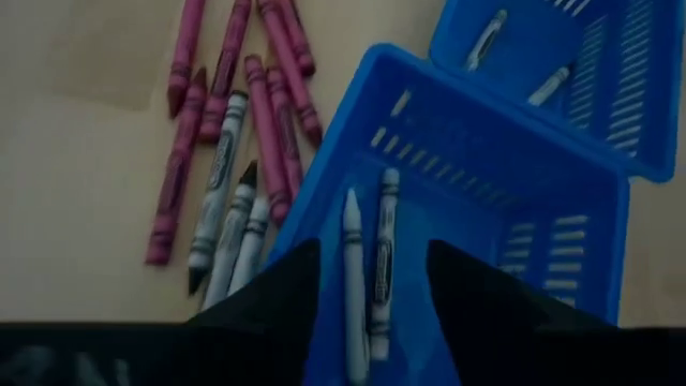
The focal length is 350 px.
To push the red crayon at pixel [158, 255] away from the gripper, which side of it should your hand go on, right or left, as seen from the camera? Right
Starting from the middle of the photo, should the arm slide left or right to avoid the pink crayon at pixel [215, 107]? Right
